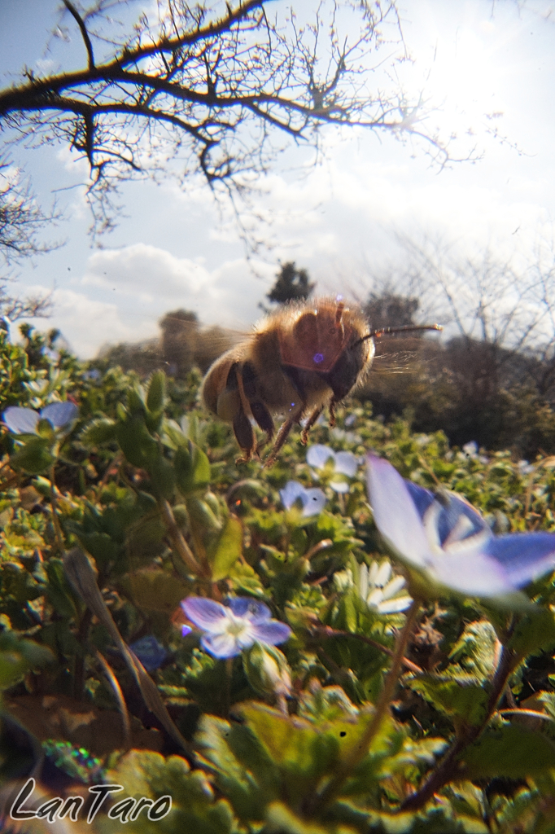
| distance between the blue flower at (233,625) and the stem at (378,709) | 0.9 inches. |
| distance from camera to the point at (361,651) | 2.0 inches. |
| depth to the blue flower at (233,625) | 2.1 inches. |
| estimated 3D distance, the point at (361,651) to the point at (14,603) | 1.4 inches. |
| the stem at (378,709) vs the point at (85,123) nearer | The stem at (378,709). |
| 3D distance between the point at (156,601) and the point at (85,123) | 2.3 inches. |
